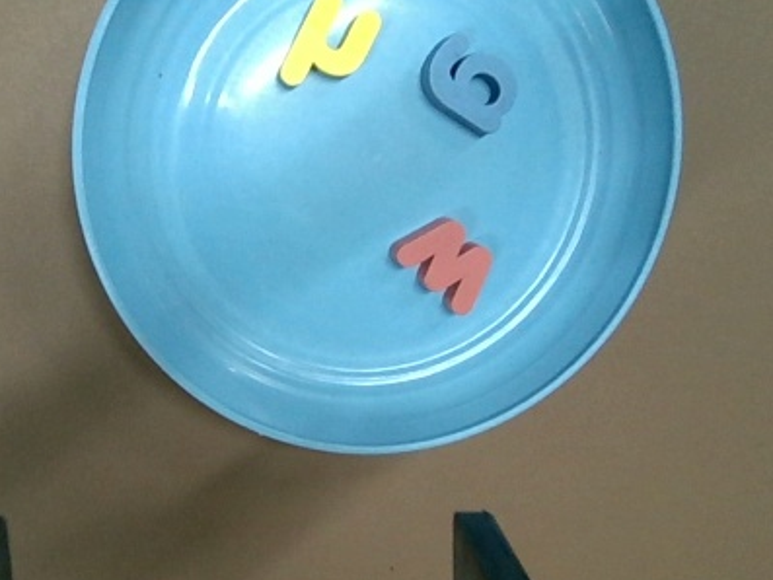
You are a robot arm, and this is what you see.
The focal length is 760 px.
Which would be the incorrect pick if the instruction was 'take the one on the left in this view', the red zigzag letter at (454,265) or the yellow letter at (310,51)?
the red zigzag letter
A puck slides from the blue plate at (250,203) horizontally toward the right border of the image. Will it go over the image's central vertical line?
yes
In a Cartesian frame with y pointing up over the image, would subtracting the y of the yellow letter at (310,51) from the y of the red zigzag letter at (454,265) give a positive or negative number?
negative
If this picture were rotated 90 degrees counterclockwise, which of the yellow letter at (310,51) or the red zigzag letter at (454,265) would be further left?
the yellow letter
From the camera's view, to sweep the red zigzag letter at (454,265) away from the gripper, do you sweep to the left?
no
